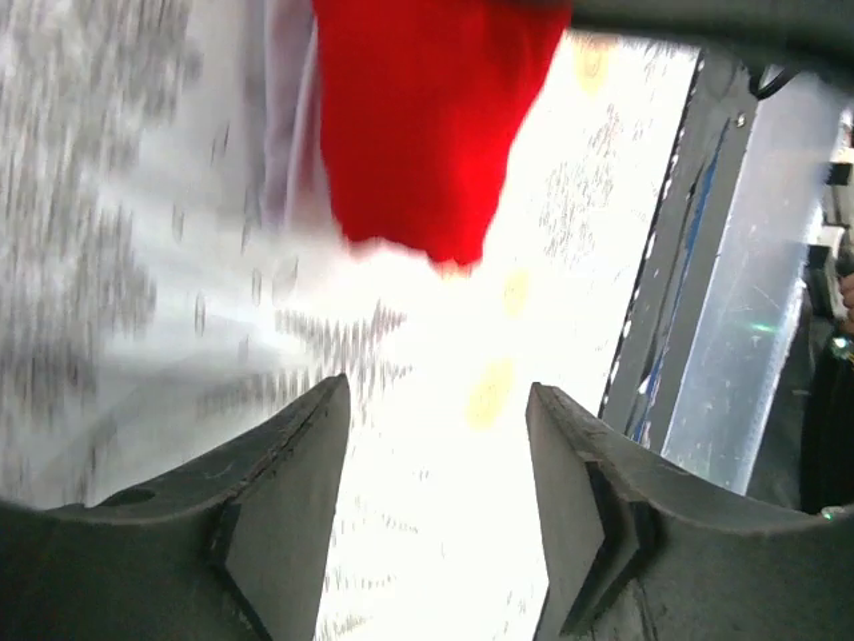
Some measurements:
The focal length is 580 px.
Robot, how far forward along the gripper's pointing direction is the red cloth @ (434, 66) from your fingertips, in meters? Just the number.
0.031
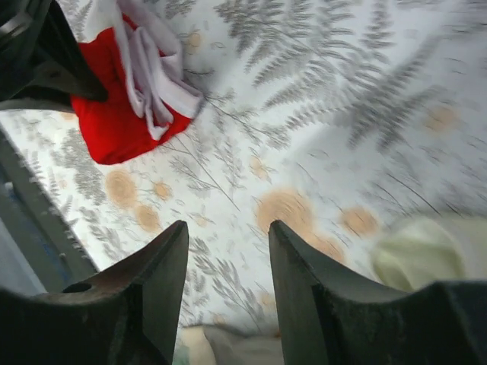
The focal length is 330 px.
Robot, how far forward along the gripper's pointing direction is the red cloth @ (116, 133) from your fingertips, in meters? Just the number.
0.115
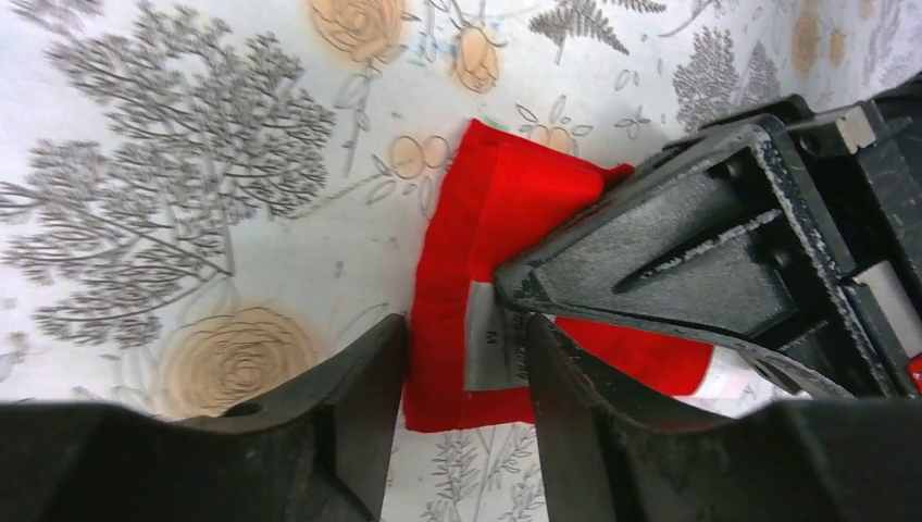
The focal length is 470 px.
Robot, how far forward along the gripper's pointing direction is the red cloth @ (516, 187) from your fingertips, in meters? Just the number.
0.026
